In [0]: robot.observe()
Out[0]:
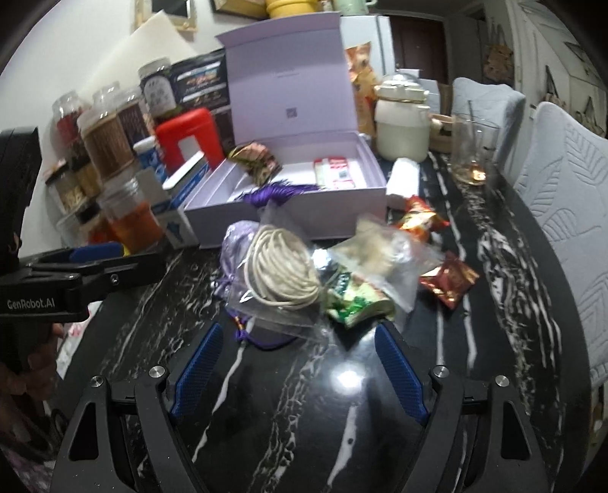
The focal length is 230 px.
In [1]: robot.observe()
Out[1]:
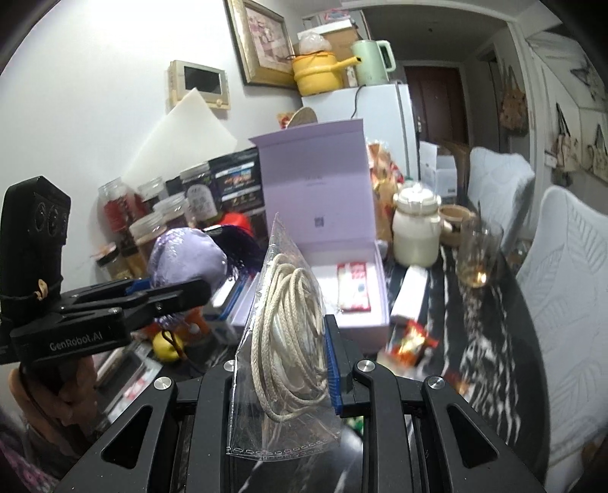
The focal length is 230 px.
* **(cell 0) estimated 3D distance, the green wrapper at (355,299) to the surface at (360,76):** 14.7 inches.
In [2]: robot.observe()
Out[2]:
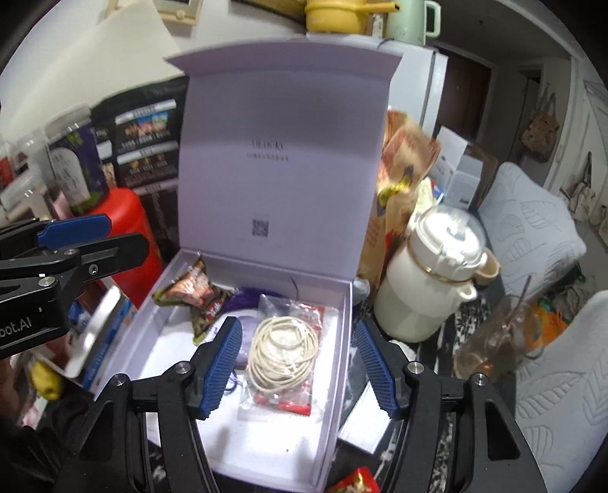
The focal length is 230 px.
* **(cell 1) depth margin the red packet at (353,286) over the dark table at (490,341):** 6.6 inches.
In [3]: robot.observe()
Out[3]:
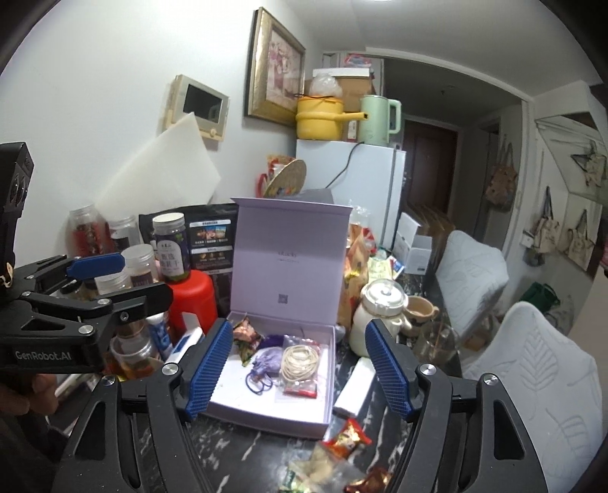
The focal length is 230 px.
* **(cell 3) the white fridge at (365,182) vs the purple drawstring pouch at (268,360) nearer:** The purple drawstring pouch.
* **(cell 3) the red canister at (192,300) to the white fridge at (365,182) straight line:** 34.9 inches.
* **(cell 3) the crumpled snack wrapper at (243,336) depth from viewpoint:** 16.3 inches.
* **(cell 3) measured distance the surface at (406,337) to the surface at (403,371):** 20.0 inches.
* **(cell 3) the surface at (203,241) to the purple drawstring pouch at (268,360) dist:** 10.6 inches.
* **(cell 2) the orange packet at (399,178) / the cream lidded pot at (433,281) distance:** 4.2 inches.
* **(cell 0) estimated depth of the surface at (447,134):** 14.0 inches.
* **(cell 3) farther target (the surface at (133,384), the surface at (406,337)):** The surface at (406,337).
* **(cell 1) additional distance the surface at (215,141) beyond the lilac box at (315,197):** 5.2 inches.
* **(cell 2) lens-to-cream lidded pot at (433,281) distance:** 7.5 inches.
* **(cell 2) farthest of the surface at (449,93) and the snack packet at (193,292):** The surface at (449,93).
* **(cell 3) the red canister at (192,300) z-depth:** 14.6 inches.
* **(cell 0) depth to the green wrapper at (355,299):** 6.5 inches.
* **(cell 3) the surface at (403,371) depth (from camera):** 3.0 inches.
